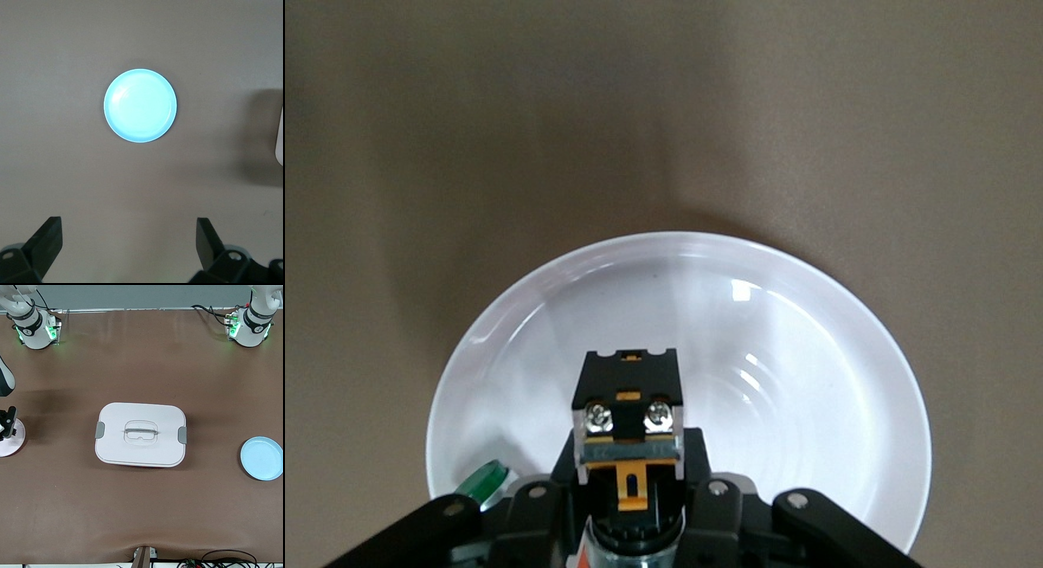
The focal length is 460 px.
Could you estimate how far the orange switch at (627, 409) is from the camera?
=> 11.7 centimetres.
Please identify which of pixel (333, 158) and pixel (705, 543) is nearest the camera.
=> Pixel (705, 543).
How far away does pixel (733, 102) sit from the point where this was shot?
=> 15.8 centimetres.
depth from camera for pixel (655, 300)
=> 16.9 centimetres.
